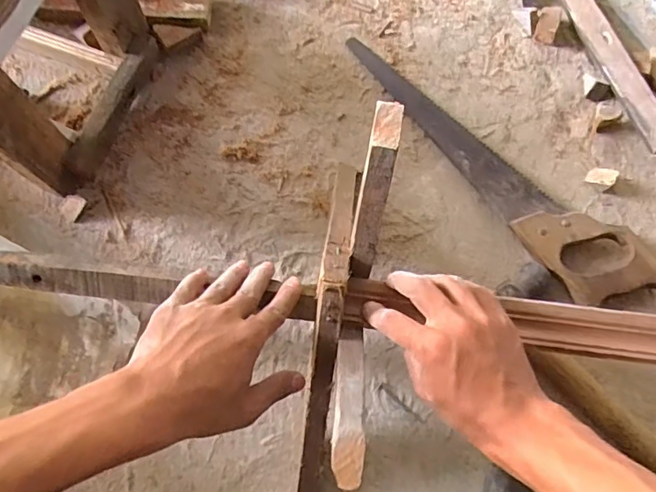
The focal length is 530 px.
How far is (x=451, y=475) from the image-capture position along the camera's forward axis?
1.666ft

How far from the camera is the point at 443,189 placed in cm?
59.2

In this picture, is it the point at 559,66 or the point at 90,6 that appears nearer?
the point at 90,6

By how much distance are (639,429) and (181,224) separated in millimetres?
493

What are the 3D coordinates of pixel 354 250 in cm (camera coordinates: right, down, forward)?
(2.1, 0.4, 43.8)

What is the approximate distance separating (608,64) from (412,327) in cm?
45.1

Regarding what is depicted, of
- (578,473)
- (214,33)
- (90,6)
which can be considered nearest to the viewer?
(578,473)

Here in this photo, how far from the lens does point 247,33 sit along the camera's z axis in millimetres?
645

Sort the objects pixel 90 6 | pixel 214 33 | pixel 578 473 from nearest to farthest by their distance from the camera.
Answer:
pixel 578 473, pixel 90 6, pixel 214 33

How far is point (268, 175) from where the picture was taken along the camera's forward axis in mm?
589

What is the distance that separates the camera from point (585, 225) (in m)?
0.560

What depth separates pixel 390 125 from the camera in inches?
15.59

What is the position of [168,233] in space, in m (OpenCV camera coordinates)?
(-0.174, -0.014, 0.567)

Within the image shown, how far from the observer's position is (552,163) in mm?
609

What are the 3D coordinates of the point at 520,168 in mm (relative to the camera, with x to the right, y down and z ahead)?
(217, -87, 605)

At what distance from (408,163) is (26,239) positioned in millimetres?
428

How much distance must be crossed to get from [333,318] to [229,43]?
0.403 metres

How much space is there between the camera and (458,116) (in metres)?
0.623

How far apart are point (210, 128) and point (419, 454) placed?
41.6 centimetres

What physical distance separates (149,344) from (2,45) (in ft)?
0.916

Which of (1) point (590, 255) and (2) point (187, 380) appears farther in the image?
(1) point (590, 255)

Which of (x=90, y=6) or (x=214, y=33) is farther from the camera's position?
(x=214, y=33)

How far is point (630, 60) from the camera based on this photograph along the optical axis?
620 millimetres
